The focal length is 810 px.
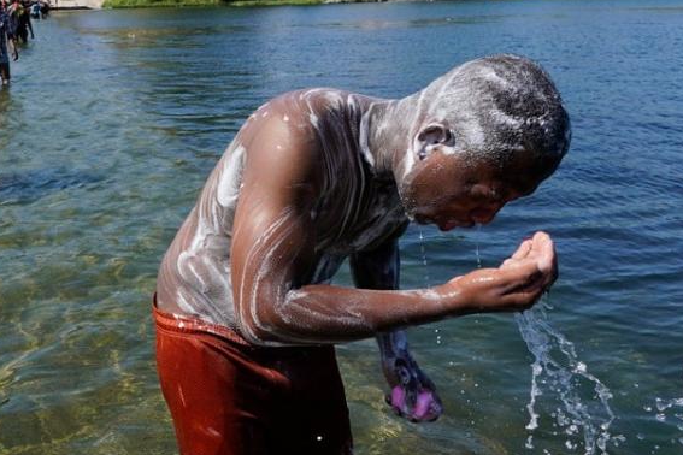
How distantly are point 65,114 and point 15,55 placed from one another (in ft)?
32.1

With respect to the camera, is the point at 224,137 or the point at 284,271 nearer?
the point at 284,271

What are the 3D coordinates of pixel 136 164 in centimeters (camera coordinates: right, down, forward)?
(-275, -85, 1079)

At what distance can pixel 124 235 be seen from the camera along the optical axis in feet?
25.1

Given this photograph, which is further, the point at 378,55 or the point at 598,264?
the point at 378,55

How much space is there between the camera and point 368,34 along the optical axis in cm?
3766

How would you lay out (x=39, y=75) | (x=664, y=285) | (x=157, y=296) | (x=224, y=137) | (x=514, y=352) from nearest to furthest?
1. (x=157, y=296)
2. (x=514, y=352)
3. (x=664, y=285)
4. (x=224, y=137)
5. (x=39, y=75)

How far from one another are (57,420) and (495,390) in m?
2.64

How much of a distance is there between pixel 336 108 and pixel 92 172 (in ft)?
28.4

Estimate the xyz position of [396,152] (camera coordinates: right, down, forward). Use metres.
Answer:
(0.14, -0.19, 2.12)

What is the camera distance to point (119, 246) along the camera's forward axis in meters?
7.31

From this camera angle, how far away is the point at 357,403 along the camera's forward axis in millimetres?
4769

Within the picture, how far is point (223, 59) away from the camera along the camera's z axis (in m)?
26.6

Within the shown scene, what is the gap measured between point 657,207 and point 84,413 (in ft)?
23.6

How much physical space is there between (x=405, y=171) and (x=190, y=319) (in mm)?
772

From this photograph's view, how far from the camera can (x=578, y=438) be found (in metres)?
4.58

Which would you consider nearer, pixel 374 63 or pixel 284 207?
pixel 284 207

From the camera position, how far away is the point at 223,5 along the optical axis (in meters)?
72.7

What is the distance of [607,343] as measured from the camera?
584 cm

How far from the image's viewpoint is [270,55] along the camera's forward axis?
2785 centimetres

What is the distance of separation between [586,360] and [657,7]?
53107 millimetres

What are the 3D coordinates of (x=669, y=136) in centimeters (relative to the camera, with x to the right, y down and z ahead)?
(522, -144, 1343)

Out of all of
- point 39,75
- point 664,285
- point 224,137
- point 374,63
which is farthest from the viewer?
point 374,63
